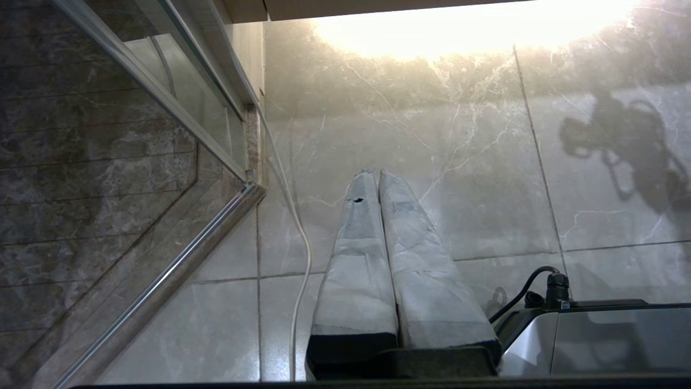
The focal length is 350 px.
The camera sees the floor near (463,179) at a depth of 27.4 in.
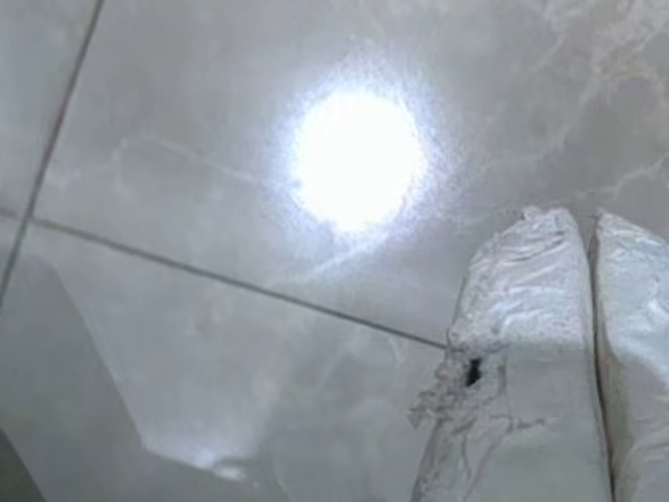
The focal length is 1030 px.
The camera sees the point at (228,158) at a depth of 27.7 in.
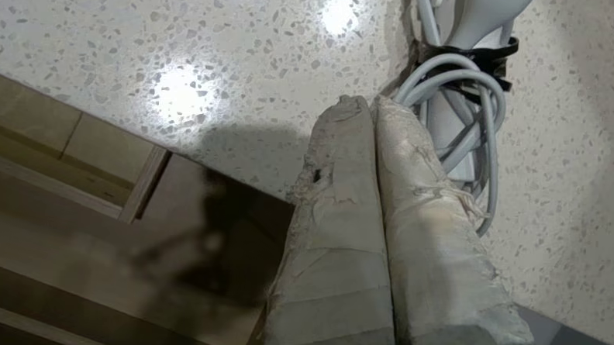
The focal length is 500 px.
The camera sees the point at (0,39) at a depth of 9.8 in.
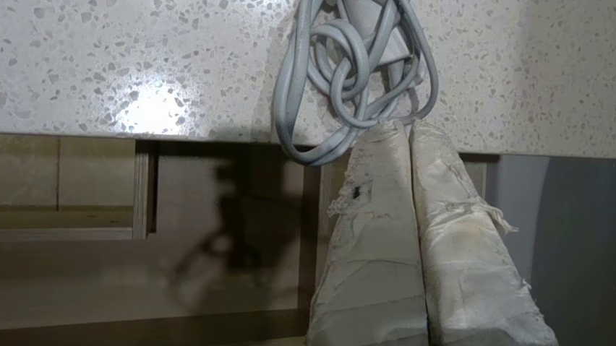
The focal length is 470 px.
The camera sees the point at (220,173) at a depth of 33.1 in.
